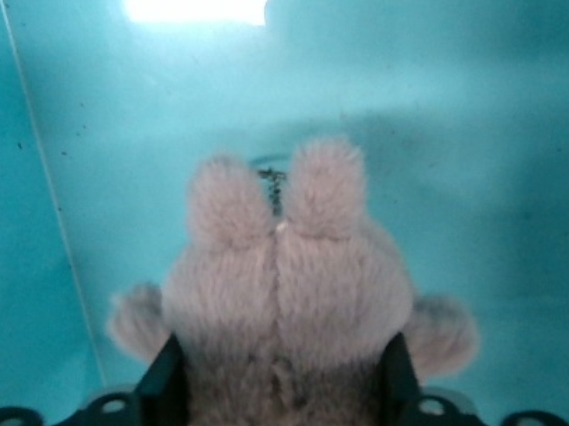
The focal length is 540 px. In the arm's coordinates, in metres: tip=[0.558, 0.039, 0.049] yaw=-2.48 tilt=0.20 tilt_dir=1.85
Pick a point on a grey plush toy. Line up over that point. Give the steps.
Grey plush toy: at (284, 307)
Spot straight below the gripper: (286, 378)
Offset right in the picture ≈ 0.002 m
Offset up in the picture ≈ 0.034 m
Picture right, in the arm's axes = (cos(yaw), sin(yaw)) = (cos(-2.48), sin(-2.48)) = (-0.789, -0.614)
Picture up, in the arm's axes = (-sin(yaw), cos(yaw)) = (0.614, -0.789)
Move = offset right · picture right + offset up · picture up = 0.002 · (-0.789, -0.614) + 0.034 · (0.614, -0.789) = (0.019, -0.028) m
New position = tip + move = (0.558, 0.039) + (0.019, -0.028) = (0.577, 0.011) m
Length of the move = √(0.019² + (-0.028)²) = 0.034 m
Lined up already (within 0.02 m)? 0.034 ≥ 0.02, so no
